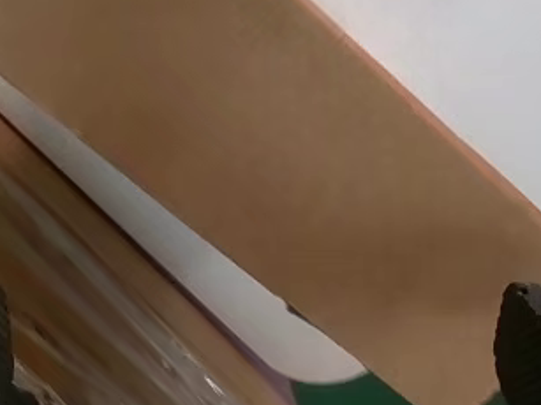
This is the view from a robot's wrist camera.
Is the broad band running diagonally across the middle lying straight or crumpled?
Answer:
Straight
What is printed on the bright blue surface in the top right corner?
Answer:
The surface there is whitish, not bright blue, and looks plain.
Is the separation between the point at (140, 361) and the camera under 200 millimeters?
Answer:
No.
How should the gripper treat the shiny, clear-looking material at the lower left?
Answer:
Grip it gently, as it may crinkle or slip.
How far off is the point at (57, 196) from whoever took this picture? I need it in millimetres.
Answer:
372 millimeters.
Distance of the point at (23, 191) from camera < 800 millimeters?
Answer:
Yes.
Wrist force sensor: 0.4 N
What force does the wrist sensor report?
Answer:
0.4 N
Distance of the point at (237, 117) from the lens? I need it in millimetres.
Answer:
167 millimeters.
